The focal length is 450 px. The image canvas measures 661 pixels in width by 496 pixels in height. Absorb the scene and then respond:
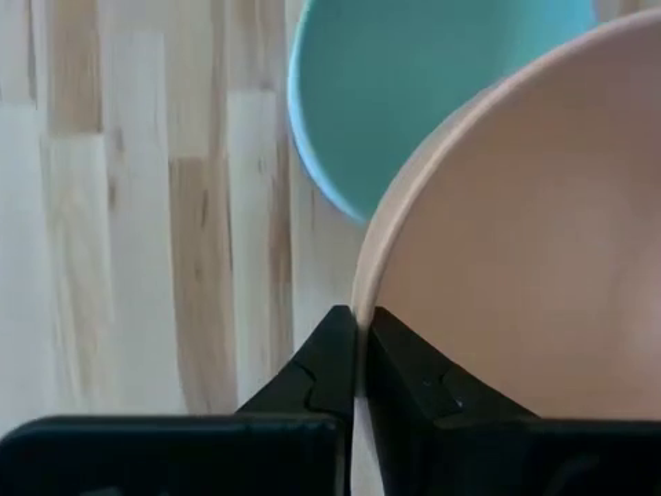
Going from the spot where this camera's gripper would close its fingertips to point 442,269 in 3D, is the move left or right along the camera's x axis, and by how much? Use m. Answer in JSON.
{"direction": "right", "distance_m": 0.024}

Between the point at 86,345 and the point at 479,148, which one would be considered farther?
the point at 86,345

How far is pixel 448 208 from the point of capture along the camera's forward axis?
0.411 ft

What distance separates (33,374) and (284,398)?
340mm

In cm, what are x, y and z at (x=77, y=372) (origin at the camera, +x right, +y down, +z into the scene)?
(-18.7, 9.2, 32.5)

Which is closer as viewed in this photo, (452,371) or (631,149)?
(452,371)

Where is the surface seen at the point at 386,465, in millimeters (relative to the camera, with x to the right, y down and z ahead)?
(10, 41, 83)

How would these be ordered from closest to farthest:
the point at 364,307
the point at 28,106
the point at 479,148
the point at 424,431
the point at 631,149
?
the point at 424,431 → the point at 364,307 → the point at 479,148 → the point at 631,149 → the point at 28,106

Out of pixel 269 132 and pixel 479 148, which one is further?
pixel 269 132

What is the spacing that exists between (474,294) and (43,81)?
12.97 inches

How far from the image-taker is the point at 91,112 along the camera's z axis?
1.038 ft

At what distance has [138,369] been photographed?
330 mm

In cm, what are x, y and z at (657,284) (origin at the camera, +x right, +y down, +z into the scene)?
(11.9, 1.3, 16.2)

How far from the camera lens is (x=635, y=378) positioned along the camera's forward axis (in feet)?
0.54

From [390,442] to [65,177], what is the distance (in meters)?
0.32

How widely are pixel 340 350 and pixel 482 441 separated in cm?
3.6

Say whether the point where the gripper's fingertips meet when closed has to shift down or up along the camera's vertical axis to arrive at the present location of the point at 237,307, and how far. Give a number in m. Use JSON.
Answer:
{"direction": "down", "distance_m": 0.025}

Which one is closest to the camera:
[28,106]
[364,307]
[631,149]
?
[364,307]

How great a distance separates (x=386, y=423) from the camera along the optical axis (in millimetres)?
82

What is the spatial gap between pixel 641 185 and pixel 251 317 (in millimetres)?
262

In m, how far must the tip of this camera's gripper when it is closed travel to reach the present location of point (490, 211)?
0.06

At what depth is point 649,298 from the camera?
162 mm

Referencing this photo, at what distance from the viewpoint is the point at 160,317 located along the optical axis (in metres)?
0.33

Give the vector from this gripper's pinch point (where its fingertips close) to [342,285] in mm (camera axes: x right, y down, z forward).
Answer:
(0, 9, 237)

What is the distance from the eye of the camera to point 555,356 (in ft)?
0.51

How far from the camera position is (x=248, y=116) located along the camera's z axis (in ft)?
1.08

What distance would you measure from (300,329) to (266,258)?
2.42 inches
